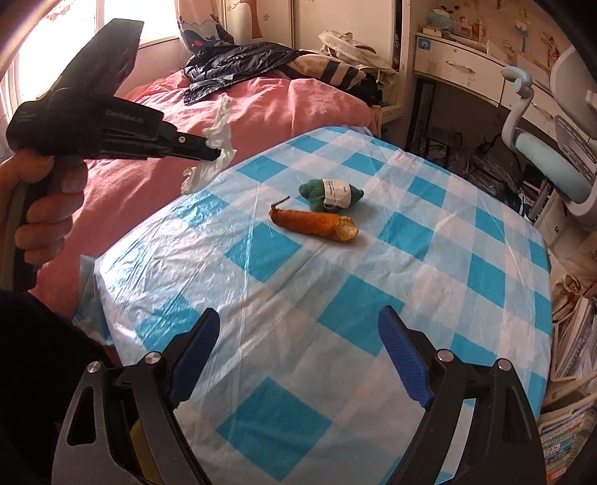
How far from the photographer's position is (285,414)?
0.122m

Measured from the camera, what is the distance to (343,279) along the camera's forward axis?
0.643ft

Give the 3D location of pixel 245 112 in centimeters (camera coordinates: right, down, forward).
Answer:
(-10.2, -26.6, 37.7)

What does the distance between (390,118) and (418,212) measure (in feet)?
2.313

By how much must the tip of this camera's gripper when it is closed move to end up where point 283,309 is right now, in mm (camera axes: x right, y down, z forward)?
(-13, 10, 47)

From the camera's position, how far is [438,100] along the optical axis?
102.8cm

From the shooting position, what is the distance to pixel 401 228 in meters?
0.238

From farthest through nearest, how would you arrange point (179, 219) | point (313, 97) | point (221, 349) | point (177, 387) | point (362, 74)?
point (362, 74), point (313, 97), point (179, 219), point (221, 349), point (177, 387)

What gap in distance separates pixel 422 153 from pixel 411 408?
1.320m

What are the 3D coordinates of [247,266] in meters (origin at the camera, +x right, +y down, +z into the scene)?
(-0.046, 0.015, 0.204)

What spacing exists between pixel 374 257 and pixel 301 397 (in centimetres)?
14.2

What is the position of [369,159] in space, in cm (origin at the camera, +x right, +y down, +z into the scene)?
(11.5, -14.9, 34.1)

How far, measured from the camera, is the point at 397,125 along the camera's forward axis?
90.4 centimetres

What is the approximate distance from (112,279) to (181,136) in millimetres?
169

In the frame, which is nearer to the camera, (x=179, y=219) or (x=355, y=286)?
(x=355, y=286)

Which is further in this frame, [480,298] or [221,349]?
[480,298]

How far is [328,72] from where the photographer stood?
1.749 feet

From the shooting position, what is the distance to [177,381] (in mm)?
63

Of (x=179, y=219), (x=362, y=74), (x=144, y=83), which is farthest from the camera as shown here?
(x=144, y=83)

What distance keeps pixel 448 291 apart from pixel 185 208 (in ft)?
1.015

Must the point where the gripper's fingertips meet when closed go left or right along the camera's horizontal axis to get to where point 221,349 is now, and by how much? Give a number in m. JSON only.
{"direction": "left", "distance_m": 0.058}

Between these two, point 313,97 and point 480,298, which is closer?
point 480,298

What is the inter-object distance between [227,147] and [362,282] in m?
0.162

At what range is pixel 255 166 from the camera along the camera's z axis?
12.69 inches

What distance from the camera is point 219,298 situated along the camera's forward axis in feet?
0.597

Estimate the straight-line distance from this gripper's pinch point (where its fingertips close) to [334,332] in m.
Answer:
0.049

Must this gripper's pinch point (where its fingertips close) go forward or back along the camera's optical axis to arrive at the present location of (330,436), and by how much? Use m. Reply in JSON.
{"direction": "back", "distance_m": 0.019}
